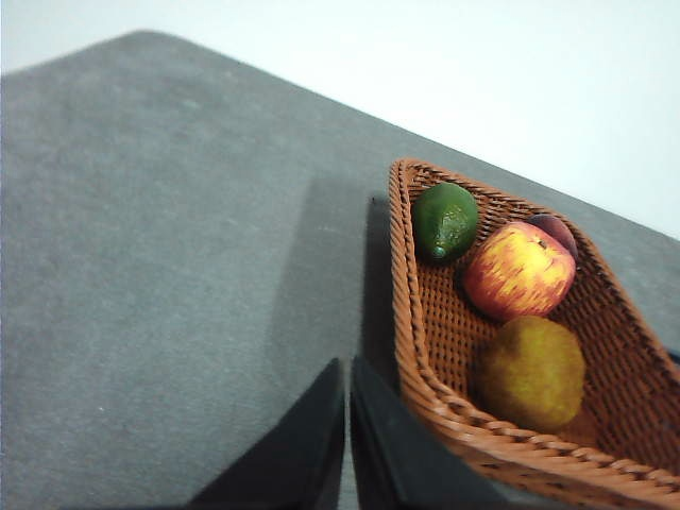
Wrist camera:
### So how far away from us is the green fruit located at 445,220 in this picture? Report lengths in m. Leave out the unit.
0.37

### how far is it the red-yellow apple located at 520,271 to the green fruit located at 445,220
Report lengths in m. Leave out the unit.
0.07

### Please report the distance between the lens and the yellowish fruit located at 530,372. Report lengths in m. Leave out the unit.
0.26

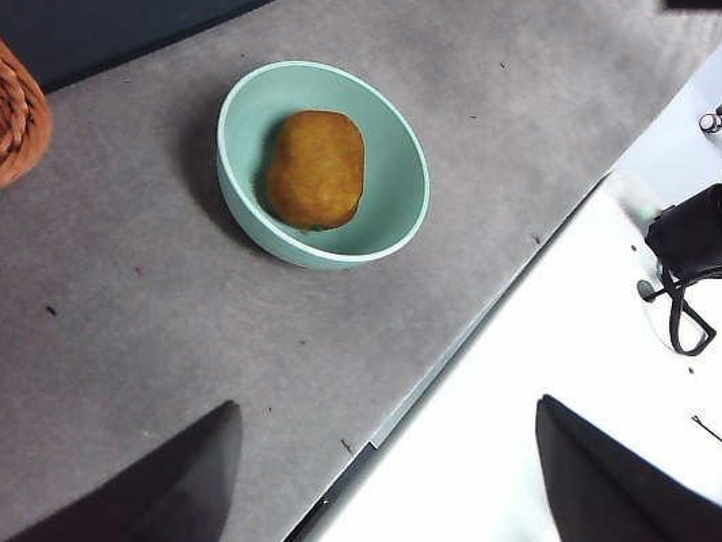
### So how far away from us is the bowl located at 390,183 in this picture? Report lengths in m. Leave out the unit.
0.37

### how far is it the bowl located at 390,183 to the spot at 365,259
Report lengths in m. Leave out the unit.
0.08

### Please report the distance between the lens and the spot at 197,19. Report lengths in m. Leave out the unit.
0.38

